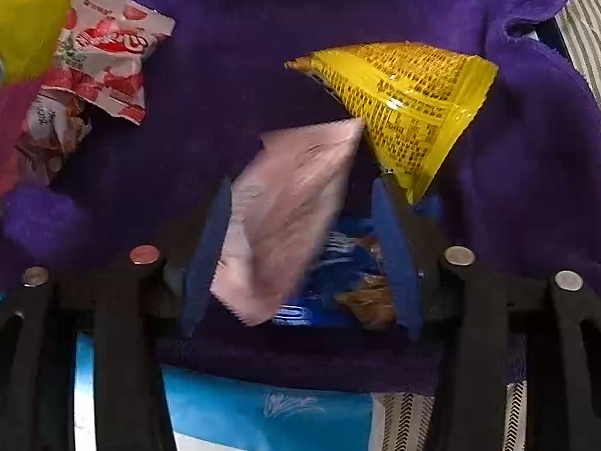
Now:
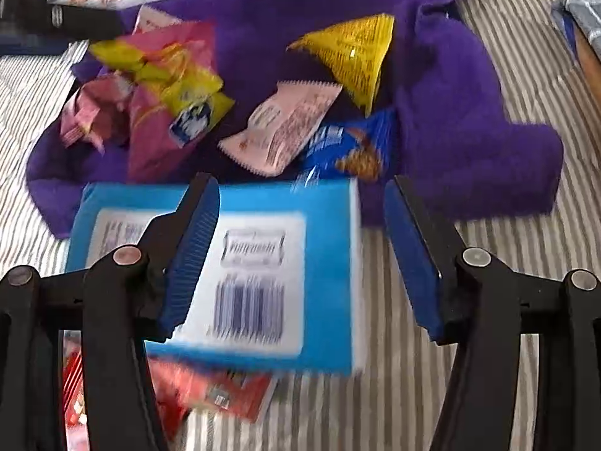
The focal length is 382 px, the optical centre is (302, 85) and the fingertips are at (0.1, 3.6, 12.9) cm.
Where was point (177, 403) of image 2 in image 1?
out of view
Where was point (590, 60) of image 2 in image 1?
out of view
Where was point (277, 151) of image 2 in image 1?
[263, 274]
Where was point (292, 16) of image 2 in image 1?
[299, 7]
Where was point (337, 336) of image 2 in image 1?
out of view
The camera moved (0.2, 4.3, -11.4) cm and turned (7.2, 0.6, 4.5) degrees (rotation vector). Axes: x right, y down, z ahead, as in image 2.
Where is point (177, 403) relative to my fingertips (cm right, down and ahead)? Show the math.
Match in image 1: out of view, so can't triangulate
Depth by eye ≈ 13.6 cm
Right of the camera ≈ -6.4 cm
Down from the camera ≈ 16.2 cm
From the fingertips = (right, down, depth) - fingertips = (-6.4, 16.2, 13.6) - (0.1, 3.6, 12.9) = (-6.5, 12.6, 0.7) cm
Would the fingertips close on that exact spot? no
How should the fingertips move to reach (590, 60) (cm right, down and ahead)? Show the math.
Match in image 1: out of view, so can't triangulate
Depth by eye ≈ 23.5 cm
Right of the camera ≈ 22.5 cm
Down from the camera ≈ -2.0 cm
From the fingertips = (right, down, depth) - fingertips = (22.5, -2.0, 23.5) - (0.1, 3.6, 12.9) = (22.4, -5.6, 10.6) cm
Would the fingertips close on that exact spot? no
